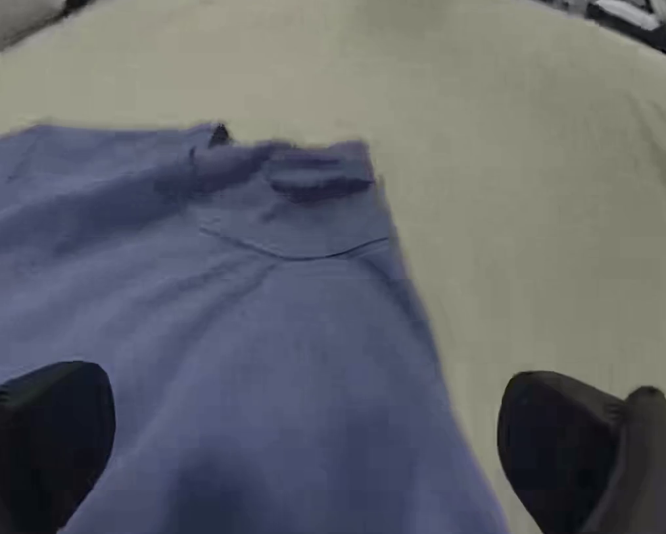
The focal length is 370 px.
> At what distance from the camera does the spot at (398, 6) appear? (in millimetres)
~457 mm
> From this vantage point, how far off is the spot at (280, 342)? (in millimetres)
~172 mm
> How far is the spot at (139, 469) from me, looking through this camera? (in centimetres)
~13.1 cm
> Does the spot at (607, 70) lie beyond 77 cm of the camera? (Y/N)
N
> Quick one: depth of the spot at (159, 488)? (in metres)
~0.129 m
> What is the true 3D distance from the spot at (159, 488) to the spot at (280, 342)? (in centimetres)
~8.5 cm
